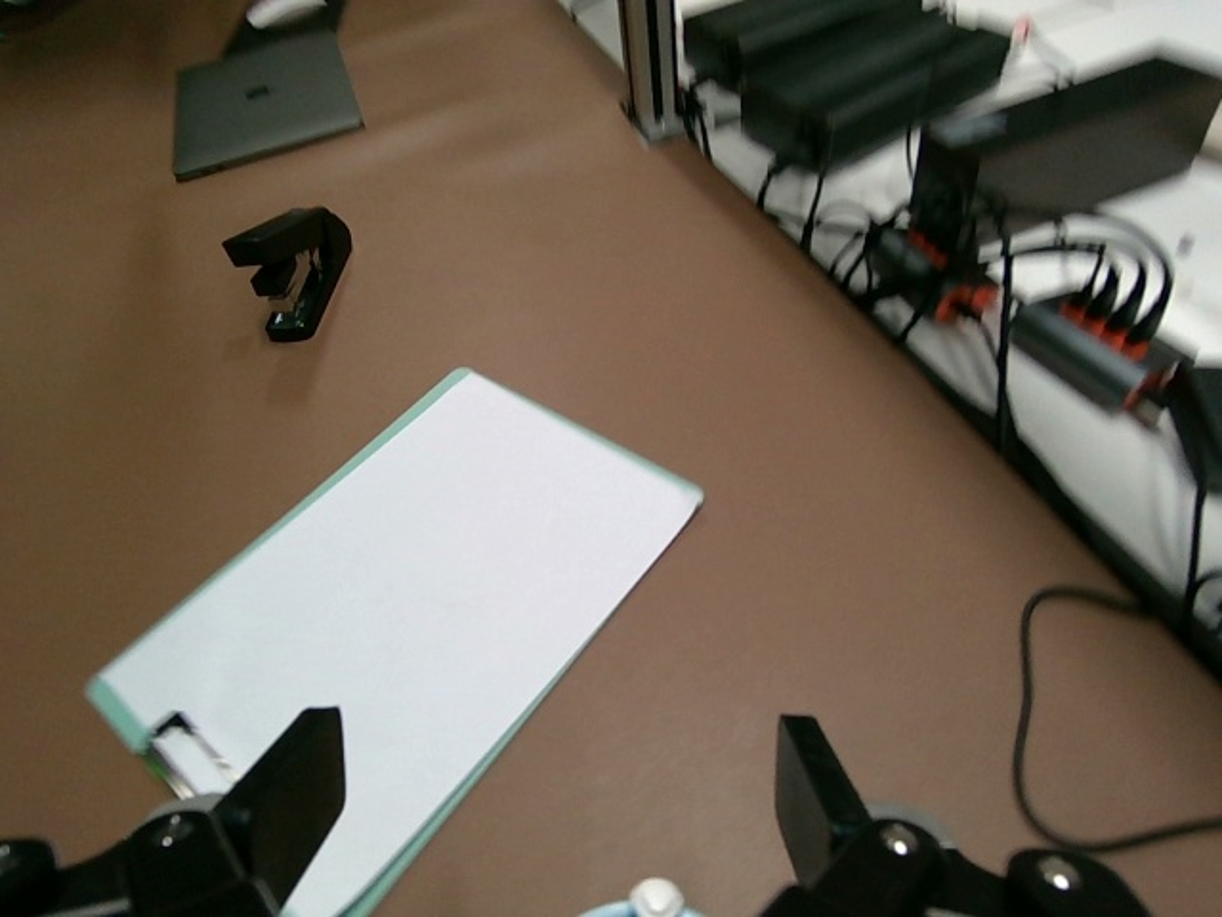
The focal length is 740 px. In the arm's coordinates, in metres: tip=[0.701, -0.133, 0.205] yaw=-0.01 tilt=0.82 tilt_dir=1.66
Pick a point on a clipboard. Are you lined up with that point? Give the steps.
Clipboard: pixel (430, 591)
Spot straight below the gripper: (642, 898)
Gap right in the image ≈ -0.118 m
Gap up in the image ≈ 0.162 m
Image right, in the arm's axes = (cos(yaw), sin(yaw)) = (cos(-0.01), sin(-0.01)) = (1.000, -0.010)
Image up, in the arm's axes = (-sin(yaw), cos(yaw)) = (0.010, 1.000)
Move = gap right × image right + gap up × image up = -0.118 × (1.000, -0.010) + 0.162 × (0.010, 1.000) = (-0.116, 0.163) m
Goal = tip + move = (0.701, -0.133) + (-0.116, 0.163) = (0.585, 0.030) m
Length of the move = √((-0.116)² + 0.163²) = 0.200 m
Lined up (within 0.02 m)? 0.200 ≥ 0.02, so no
